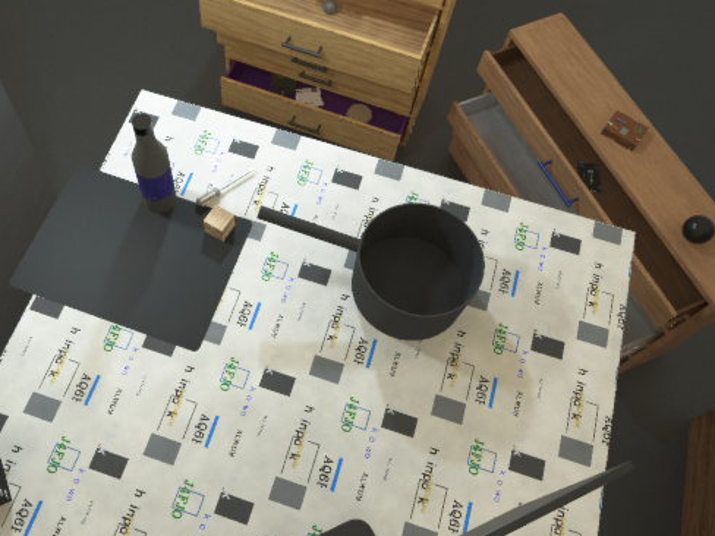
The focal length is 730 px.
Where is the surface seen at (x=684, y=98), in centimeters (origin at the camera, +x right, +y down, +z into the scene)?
(112.5, -58.8, 264.2)

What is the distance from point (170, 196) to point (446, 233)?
1.569 ft

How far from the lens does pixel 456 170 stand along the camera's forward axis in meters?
2.407

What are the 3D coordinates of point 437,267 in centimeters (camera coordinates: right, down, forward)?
(13.6, -0.2, 128.6)

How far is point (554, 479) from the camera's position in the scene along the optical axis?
116.1 centimetres

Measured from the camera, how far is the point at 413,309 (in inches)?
49.08

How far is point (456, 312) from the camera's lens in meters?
1.149

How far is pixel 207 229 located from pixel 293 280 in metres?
0.176

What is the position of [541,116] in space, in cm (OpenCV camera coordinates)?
(49.0, -40.9, 201.2)

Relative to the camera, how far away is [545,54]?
198.0cm

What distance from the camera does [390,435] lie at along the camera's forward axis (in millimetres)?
1156

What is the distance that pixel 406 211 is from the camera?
1223mm

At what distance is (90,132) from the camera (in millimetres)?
2307

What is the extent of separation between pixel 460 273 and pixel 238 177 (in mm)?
428

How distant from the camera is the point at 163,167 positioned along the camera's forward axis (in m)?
1.158
